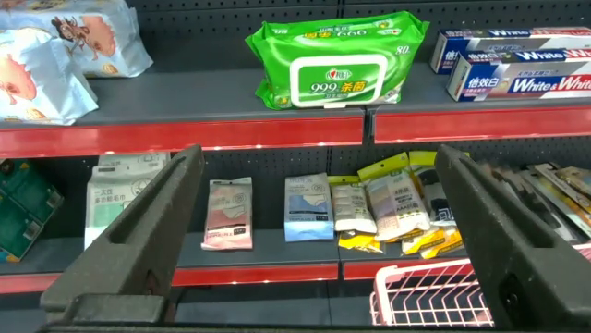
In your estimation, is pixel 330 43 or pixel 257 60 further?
pixel 257 60

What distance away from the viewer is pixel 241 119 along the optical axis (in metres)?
0.392

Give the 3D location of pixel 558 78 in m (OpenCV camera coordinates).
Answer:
(0.341, -0.113, 0.388)

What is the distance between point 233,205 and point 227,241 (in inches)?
3.74

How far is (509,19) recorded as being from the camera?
1.950ft

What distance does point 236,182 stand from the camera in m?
0.824

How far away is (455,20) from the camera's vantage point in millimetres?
594

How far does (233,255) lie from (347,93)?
49.2cm

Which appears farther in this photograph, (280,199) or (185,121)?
(280,199)

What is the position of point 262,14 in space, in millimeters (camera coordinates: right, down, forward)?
(-56, -290, 580)

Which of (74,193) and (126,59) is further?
(74,193)

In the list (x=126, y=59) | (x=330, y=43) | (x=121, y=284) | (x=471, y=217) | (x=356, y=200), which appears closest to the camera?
(x=121, y=284)

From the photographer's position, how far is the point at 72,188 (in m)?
0.863

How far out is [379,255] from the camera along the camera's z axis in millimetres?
676

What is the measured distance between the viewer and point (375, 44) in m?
0.331

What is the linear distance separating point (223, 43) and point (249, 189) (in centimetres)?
36.5

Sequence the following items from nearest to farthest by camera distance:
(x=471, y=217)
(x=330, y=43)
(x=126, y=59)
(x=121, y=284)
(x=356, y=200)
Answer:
(x=121, y=284), (x=471, y=217), (x=330, y=43), (x=126, y=59), (x=356, y=200)

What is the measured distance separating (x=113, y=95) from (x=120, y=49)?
0.230 ft

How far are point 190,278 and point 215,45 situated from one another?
0.514 metres

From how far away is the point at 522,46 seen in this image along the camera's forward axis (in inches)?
16.92

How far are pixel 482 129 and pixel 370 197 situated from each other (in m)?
0.389

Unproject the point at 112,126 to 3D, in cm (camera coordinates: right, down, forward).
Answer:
(-23.6, -5.3, 39.9)

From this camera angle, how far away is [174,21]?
1.903 ft
